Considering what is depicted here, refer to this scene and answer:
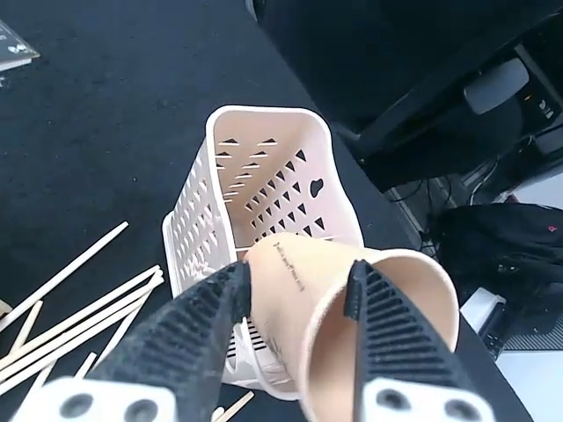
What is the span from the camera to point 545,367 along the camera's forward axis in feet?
3.19

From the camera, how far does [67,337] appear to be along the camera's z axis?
0.28 metres

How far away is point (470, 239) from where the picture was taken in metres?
1.12

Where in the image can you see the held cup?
[429, 295]

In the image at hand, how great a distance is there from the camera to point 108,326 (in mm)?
296

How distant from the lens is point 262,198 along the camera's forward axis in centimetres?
33.6

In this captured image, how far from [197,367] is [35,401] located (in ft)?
0.10

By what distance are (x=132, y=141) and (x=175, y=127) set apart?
0.04 m

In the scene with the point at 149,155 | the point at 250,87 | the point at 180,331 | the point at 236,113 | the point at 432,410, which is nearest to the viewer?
the point at 432,410

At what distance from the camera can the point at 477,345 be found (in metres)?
0.43

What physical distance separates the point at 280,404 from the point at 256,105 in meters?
0.28

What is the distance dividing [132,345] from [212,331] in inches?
0.74

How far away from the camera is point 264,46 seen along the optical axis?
44.8 cm

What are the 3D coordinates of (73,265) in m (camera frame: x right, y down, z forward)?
(-0.152, 0.046, 0.300)

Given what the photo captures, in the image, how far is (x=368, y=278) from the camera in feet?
0.38

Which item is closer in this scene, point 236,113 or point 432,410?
point 432,410

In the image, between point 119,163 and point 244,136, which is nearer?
point 244,136

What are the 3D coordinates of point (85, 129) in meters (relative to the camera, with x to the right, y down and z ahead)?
(-0.160, -0.063, 0.337)
